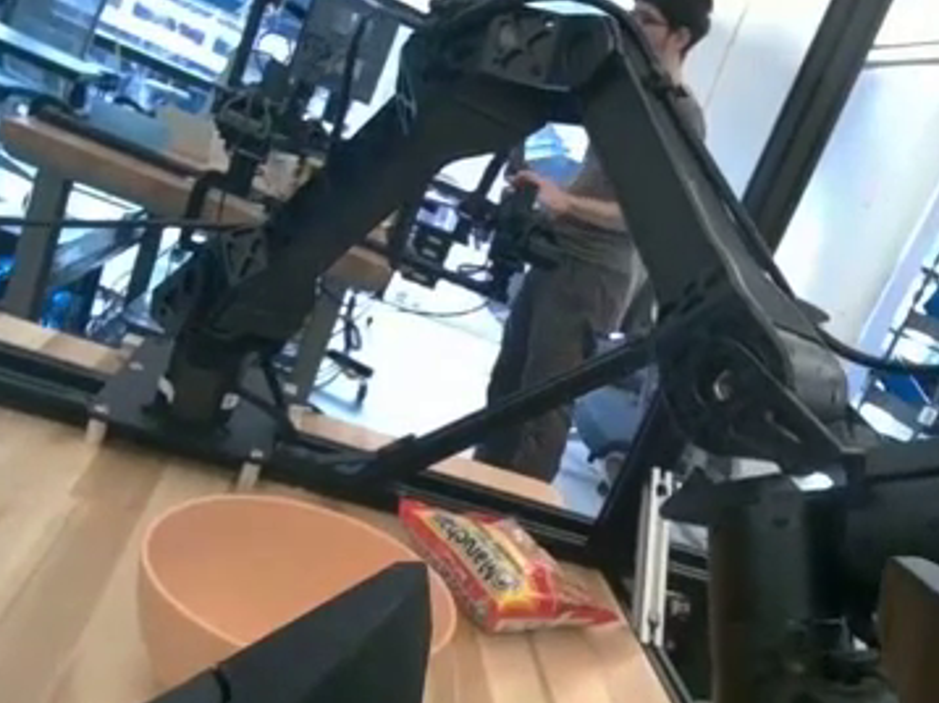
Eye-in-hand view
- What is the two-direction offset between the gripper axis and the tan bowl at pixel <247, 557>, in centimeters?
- Go 19.3 centimeters left and 15.0 centimeters down.
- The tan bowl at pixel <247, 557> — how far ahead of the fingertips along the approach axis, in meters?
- Close to 0.304 meters.
